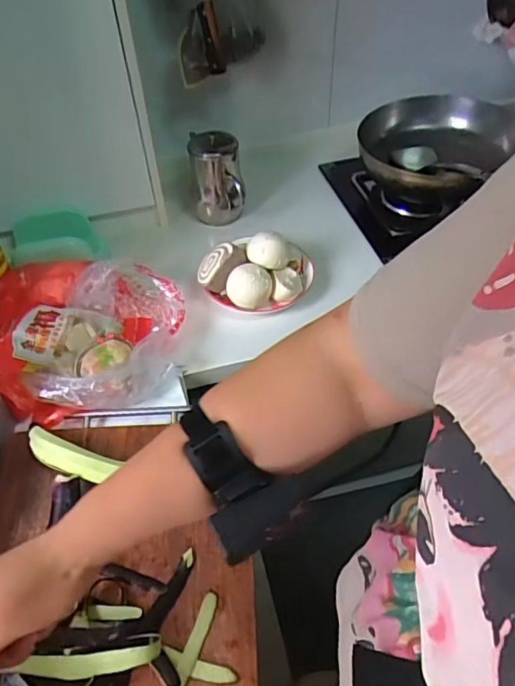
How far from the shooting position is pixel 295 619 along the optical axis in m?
1.383

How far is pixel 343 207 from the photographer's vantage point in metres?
1.128

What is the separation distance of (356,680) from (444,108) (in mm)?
1148

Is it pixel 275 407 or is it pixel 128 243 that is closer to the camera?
pixel 275 407

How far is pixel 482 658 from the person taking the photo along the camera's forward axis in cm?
23.4

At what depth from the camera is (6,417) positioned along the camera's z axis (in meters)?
0.792

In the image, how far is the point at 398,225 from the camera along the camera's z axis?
1.069 metres

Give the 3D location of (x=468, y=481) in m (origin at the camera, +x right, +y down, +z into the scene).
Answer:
(0.102, 0.067, 0.258)

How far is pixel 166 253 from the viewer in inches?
48.72

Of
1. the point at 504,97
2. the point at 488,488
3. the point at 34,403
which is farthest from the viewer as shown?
the point at 504,97

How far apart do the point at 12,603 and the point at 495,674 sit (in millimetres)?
286

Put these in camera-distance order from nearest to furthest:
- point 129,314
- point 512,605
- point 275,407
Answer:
point 512,605 < point 275,407 < point 129,314

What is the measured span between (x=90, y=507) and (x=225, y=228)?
88.7cm

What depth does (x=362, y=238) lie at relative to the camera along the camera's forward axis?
3.601 ft

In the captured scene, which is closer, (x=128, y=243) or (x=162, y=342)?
(x=162, y=342)

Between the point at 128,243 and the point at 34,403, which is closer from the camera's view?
the point at 34,403

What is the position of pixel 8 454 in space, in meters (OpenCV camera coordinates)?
(-0.359, 0.161, 0.766)

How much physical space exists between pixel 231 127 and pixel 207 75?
0.903 ft

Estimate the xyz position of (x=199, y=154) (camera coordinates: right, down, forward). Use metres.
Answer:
(-0.115, -0.378, 1.064)

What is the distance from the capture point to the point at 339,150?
1.509m

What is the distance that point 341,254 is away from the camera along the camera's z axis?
109.0cm

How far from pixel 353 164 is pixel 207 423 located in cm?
104.3

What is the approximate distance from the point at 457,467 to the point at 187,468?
0.181 meters
